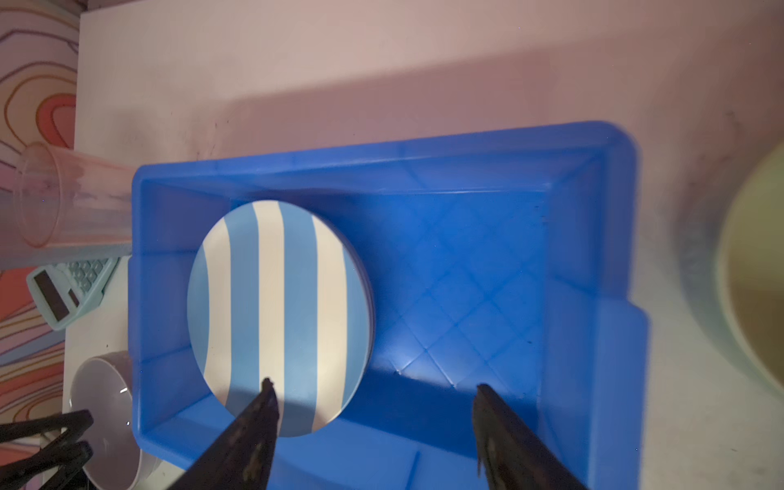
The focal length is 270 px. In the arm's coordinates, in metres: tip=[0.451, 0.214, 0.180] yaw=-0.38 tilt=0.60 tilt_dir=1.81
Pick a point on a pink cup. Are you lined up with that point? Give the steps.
Pink cup: pixel (71, 203)
Where the gripper would land if lowered straight down: (440, 306)
Error right in the picture ≈ -0.275 m
Error up in the picture ≈ 0.083 m
Picture right, in the arm's axes = (cos(yaw), sin(yaw)) = (cos(-0.38), sin(-0.38)) = (0.929, -0.371)
Picture up, in the arm's axes = (-sin(yaw), cos(yaw)) = (0.371, 0.929)
Move = error right * picture right + error up * picture up = -0.275 * (0.929, -0.371) + 0.083 * (0.371, 0.929) = (-0.225, 0.179) m
Target = tip + move = (0.451, 0.214) + (-0.225, 0.179) = (0.226, 0.393) m
Length of the move = sqrt((-0.225)^2 + 0.179^2) = 0.288 m
Lined up (within 0.02 m)? 0.288 >= 0.02, so no
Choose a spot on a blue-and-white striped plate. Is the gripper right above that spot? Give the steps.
Blue-and-white striped plate: pixel (276, 314)
Where the gripper would land if lowered straight down: (440, 306)
Error right in the picture ≈ -0.144 m
Error up in the picture ≈ -0.010 m
Picture right, in the arm's axes = (cos(yaw), sin(yaw)) = (cos(-0.38), sin(-0.38)) = (0.929, -0.371)
Picture up, in the arm's axes = (-sin(yaw), cos(yaw)) = (0.371, 0.929)
Move = error right * picture right + error up * picture up = -0.144 * (0.929, -0.371) + (-0.010) * (0.371, 0.929) = (-0.137, 0.044) m
Target = tip + move = (0.451, 0.214) + (-0.137, 0.044) = (0.314, 0.258) m
Length of the move = sqrt((-0.137)^2 + 0.044^2) = 0.144 m
Lined up (within 0.02 m)? 0.144 >= 0.02, so no
